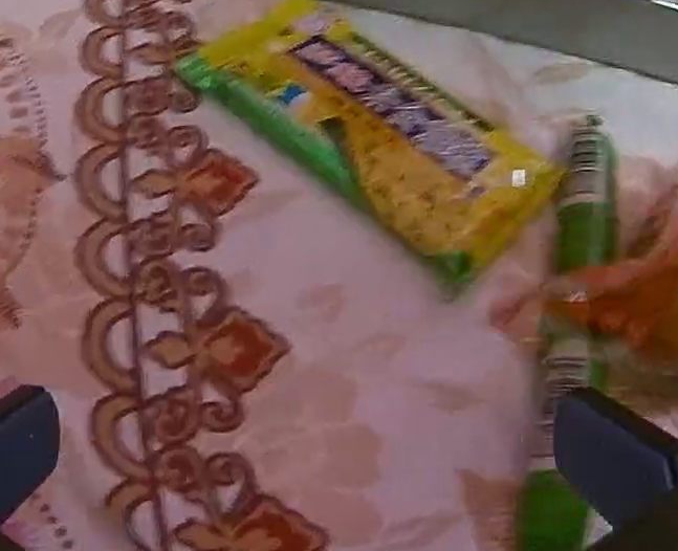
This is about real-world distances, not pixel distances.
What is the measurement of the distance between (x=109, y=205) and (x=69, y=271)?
0.076ft

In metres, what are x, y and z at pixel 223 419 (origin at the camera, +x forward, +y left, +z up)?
(0.184, 0.027, -0.035)

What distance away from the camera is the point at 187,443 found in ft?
0.59

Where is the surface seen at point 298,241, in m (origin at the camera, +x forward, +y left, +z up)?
(0.211, 0.011, 0.009)

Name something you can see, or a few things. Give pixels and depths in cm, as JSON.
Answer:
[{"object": "green sausage stick", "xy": [578, 233], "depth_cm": 21.8}, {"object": "yellow-green packet", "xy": [386, 138], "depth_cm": 21.8}]

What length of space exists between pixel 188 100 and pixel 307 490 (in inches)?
4.85

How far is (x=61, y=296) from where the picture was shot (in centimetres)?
19.1

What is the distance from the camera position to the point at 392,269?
211 millimetres

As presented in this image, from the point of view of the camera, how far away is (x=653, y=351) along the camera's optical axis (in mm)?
196

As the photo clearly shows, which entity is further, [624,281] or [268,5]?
[268,5]

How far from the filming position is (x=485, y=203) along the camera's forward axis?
8.33 inches

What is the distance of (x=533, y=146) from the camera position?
9.51 inches

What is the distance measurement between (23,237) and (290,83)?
0.09 m

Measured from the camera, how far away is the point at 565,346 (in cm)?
19.9

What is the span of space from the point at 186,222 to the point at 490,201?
8.4 cm

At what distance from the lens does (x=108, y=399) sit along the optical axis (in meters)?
0.18

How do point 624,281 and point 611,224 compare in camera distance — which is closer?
point 624,281

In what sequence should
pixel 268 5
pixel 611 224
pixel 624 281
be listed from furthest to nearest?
pixel 268 5, pixel 611 224, pixel 624 281
